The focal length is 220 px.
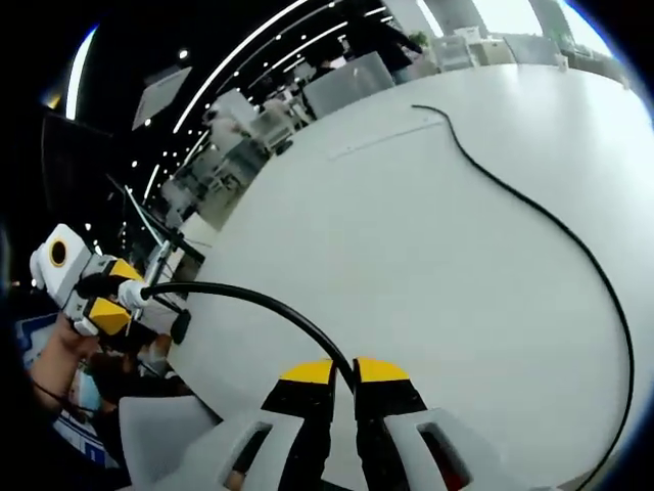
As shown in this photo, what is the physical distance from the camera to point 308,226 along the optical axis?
0.371m

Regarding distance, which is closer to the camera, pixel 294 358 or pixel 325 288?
pixel 294 358

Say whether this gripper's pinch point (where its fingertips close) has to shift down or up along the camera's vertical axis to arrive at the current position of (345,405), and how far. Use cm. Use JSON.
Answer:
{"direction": "down", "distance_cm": 7.5}

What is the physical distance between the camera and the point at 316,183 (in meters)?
0.465

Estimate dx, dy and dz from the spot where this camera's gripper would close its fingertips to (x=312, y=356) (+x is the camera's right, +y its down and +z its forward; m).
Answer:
(-0.031, 0.048, 0.090)

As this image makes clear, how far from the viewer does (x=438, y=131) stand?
339 mm

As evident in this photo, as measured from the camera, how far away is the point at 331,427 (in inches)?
6.06

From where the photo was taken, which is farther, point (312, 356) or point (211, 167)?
point (211, 167)

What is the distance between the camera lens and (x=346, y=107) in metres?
0.856

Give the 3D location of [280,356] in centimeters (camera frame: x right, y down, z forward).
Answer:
(-6.9, 12.4, 23.7)

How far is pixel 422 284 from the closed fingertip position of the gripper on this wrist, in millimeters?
111

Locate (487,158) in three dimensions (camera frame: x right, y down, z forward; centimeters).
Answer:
(21.9, -14.1, 23.5)

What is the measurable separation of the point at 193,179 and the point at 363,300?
5.965m

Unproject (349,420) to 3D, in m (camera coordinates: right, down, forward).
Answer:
(0.011, 0.148, 0.151)

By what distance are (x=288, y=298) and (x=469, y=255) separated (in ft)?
0.761

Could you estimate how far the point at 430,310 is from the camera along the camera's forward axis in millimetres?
177

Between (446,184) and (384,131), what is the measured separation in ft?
0.955

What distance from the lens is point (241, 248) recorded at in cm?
48.9

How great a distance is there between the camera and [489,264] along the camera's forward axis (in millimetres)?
166

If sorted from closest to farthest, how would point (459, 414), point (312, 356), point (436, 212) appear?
point (459, 414), point (312, 356), point (436, 212)

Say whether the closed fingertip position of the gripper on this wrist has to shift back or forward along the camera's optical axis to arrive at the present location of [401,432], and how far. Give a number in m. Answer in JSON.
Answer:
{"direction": "back", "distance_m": 0.082}

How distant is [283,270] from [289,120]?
2.958 meters

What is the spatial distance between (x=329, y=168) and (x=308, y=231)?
0.669 feet

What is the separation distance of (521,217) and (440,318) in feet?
0.468

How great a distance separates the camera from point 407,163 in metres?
0.329

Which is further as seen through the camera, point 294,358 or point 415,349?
point 294,358

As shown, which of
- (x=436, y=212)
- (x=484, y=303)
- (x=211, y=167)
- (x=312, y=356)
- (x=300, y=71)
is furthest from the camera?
(x=211, y=167)
